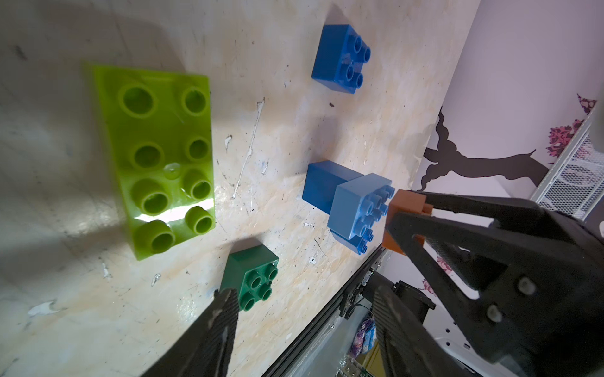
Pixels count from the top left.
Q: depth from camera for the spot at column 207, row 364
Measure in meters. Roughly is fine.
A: 0.07
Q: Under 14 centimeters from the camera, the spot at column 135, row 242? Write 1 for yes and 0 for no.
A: 1
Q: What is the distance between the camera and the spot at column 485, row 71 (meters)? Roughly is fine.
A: 0.53
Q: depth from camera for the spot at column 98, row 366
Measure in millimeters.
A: 105
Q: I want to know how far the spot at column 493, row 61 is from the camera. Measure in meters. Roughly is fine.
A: 0.52
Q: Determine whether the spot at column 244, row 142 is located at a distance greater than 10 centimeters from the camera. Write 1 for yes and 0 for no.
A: 1
